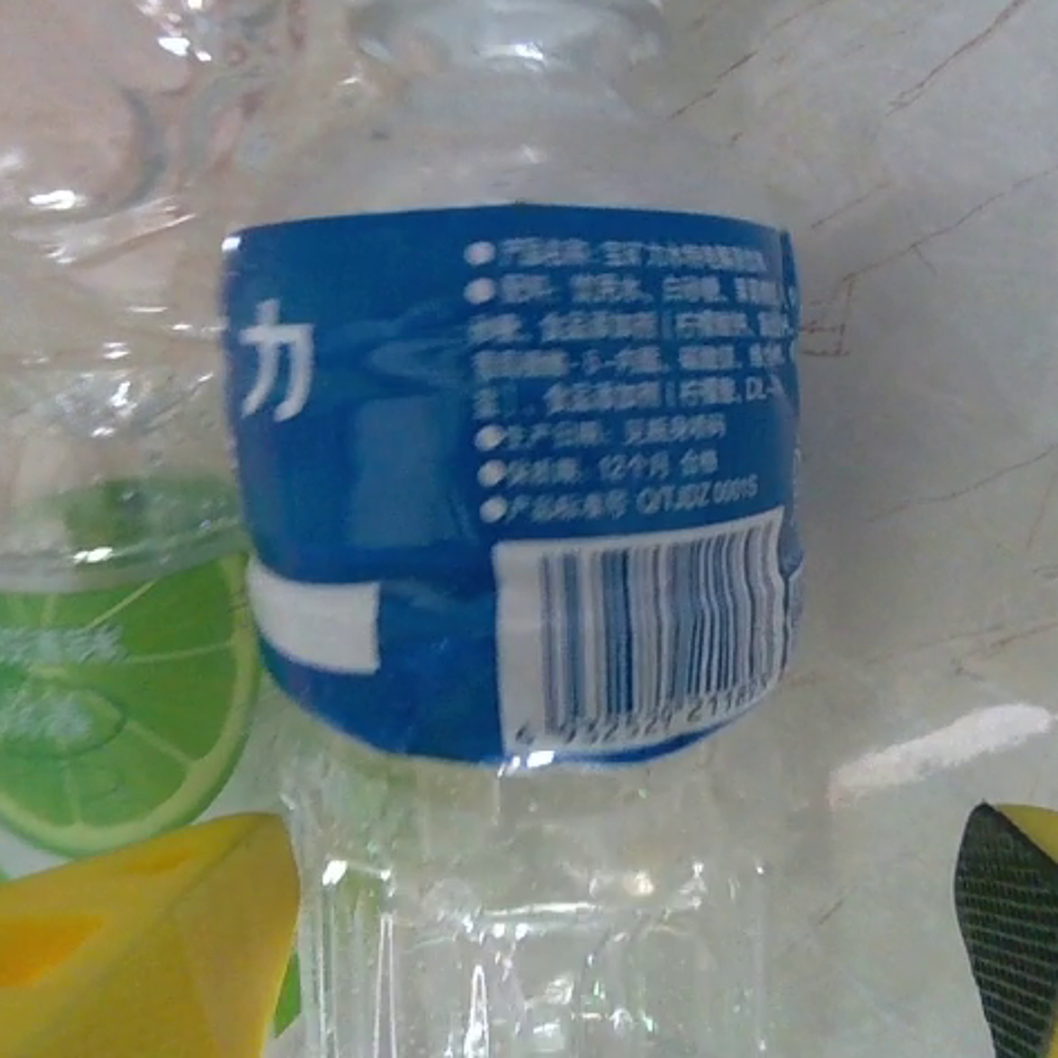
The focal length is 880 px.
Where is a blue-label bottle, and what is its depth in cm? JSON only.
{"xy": [512, 498], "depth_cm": 7.2}
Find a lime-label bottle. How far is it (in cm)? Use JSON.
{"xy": [63, 678], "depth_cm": 10.2}
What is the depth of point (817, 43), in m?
0.11
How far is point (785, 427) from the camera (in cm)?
9.1
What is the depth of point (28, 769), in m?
0.11
